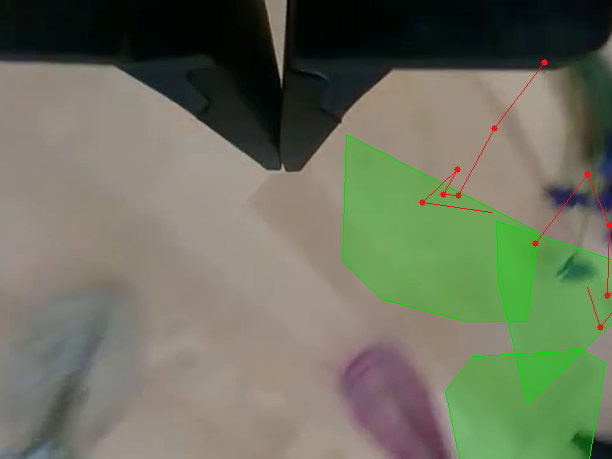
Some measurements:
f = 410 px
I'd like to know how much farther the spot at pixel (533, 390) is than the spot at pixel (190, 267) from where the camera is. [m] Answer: by 0.152 meters
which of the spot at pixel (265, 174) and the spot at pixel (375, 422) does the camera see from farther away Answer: That's the spot at pixel (375, 422).
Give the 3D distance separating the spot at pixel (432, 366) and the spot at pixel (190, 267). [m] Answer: Roughly 0.251 meters.
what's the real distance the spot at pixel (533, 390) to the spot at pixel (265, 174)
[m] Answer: About 0.384 meters.
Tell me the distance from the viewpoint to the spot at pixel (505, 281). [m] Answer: About 0.377 meters.
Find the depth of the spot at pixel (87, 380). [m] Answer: Approximately 0.307 meters.
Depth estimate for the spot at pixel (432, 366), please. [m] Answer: I'd estimate 0.393 meters.
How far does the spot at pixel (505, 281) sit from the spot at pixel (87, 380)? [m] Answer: Approximately 0.359 meters.
